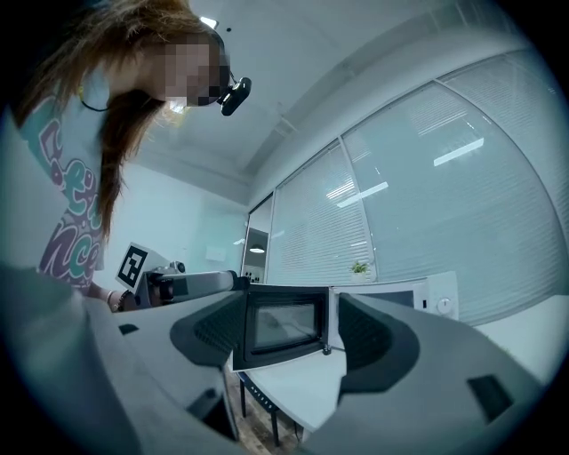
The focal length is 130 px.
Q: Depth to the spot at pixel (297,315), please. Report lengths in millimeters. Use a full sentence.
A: The camera is separated from the spot at pixel (297,315) by 380 mm.
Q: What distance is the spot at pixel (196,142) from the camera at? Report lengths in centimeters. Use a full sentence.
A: In this image, the depth of the spot at pixel (196,142) is roughly 213.6 cm.
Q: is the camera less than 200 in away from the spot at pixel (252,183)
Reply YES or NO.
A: YES
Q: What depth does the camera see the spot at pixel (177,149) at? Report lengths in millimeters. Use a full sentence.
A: The range from the camera to the spot at pixel (177,149) is 2011 mm.
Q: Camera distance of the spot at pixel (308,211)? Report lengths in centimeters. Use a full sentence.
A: The distance from the camera to the spot at pixel (308,211) is 120.4 cm.
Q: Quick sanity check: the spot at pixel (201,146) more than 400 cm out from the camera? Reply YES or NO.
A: NO
